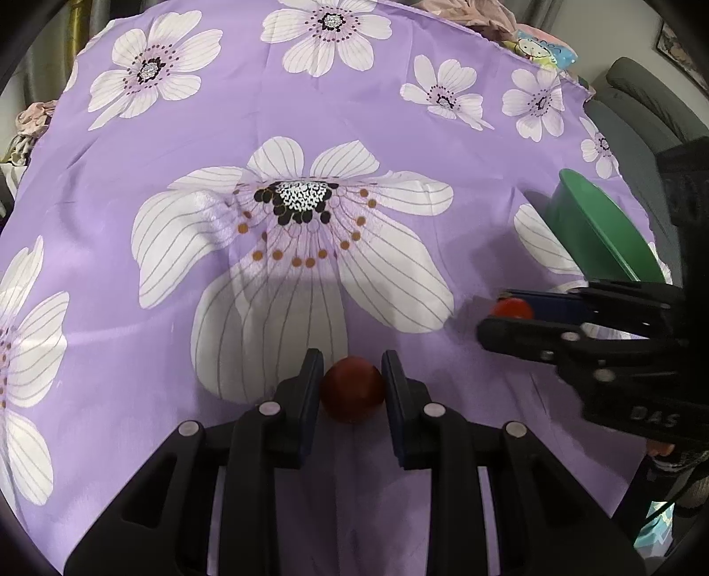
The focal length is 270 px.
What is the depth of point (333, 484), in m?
0.10
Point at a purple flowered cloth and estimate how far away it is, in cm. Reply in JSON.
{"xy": [222, 133], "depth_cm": 23.2}
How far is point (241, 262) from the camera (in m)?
0.14
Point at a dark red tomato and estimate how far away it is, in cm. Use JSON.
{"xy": [352, 390], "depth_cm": 10.1}
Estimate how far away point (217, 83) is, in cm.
29.8
